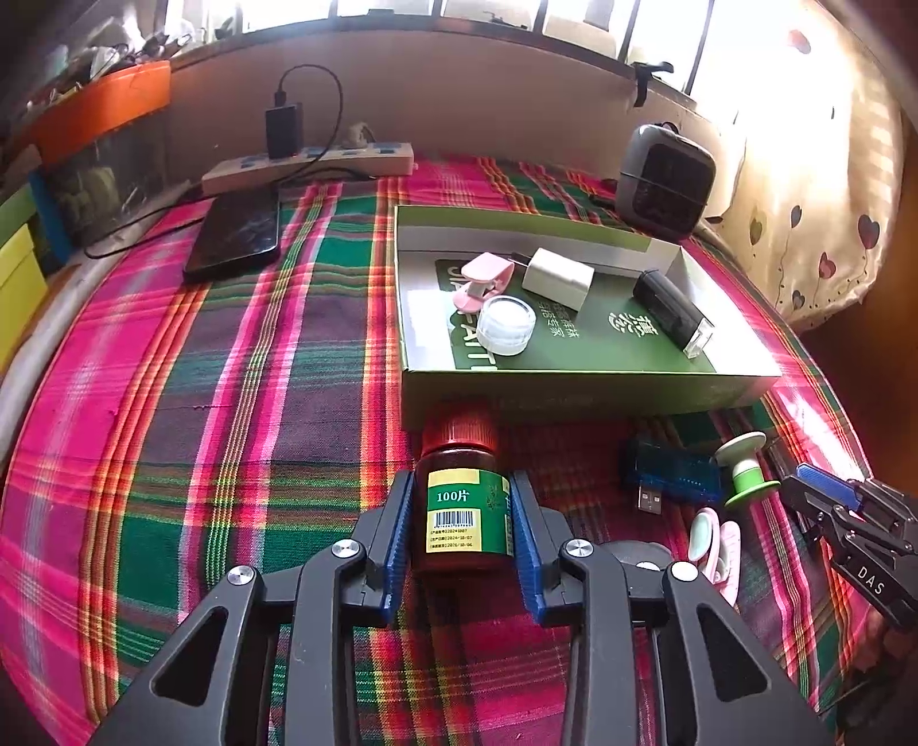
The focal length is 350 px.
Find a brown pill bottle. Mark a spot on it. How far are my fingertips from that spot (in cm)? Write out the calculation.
Where the fingertips would meet: at (457, 482), depth ≈ 13.1 cm
Brown pill bottle: at (460, 501), depth ≈ 9.7 cm
Ahead = object depth - fingertip depth = 9.7 - 13.1 = -3.4 cm
Right of the fingertips ≈ 0.1 cm
Down from the fingertips ≈ -0.3 cm
Total distance = √(ahead² + right² + down²) = √((-3.4)² + 0.1² + (-0.3)²) = 3.4 cm
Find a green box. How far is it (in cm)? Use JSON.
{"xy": [601, 361], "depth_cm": 18.3}
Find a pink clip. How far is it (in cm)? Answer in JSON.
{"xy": [489, 273], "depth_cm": 17.7}
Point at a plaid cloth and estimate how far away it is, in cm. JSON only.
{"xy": [202, 431], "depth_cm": 12.7}
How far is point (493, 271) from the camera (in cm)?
17.9
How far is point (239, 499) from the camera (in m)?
0.112
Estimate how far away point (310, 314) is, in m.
0.177
